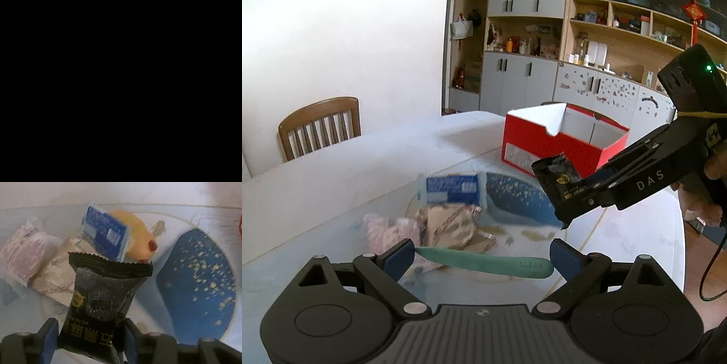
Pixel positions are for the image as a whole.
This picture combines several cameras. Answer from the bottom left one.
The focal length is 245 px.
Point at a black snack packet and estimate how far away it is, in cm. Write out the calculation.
Position in the image: (102, 301)
Endpoints: (95, 359), (111, 261)
Apparent size = √((111 − 95)² + (359 − 261)²) = 99 px
Physical size ≈ 5.6 cm
Distance = focal length × physical size / apparent size = 245 × 5.6 / 99 = 13.9 cm
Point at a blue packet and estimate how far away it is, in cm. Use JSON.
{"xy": [105, 228], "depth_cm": 28.1}
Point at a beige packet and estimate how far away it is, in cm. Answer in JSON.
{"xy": [59, 275], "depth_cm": 28.3}
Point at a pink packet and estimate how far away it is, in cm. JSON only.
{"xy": [26, 255], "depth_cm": 29.3}
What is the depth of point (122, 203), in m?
0.392
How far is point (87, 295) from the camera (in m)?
0.137
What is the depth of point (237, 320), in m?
0.234
